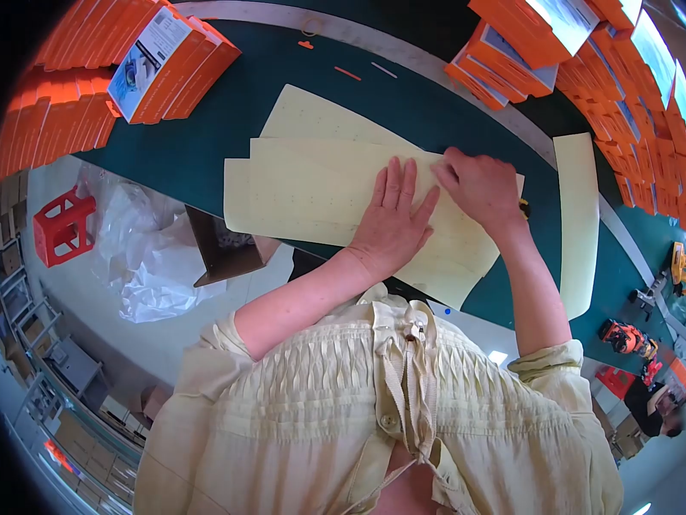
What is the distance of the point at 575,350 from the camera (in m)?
0.198

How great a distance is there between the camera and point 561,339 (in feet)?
0.716

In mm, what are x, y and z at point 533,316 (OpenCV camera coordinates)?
(215, 67, 236)

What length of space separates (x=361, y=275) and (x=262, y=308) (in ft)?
0.399

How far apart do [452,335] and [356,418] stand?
0.367ft

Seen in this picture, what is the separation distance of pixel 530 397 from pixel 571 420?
0.137 feet

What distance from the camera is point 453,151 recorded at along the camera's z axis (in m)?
0.288

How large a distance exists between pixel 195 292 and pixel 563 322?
123.8 cm

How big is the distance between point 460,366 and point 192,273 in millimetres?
1073

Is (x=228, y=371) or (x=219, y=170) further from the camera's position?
(x=219, y=170)

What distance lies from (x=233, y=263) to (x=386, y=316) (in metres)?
0.855

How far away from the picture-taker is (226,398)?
6.17 inches

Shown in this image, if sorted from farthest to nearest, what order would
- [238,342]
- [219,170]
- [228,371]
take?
[219,170]
[238,342]
[228,371]

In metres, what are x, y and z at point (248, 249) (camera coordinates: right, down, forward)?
(-0.380, -0.033, 1.004)

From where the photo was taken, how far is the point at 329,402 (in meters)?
0.154

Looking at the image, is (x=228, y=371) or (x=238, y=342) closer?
(x=228, y=371)

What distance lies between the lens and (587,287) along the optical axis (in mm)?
381

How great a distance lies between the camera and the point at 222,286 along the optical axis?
4.278ft

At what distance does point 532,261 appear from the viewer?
0.238 m

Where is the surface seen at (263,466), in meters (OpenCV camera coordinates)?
(-0.056, 0.128, 0.121)

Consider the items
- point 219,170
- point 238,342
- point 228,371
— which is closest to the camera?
point 228,371

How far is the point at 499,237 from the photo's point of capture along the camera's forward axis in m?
0.257
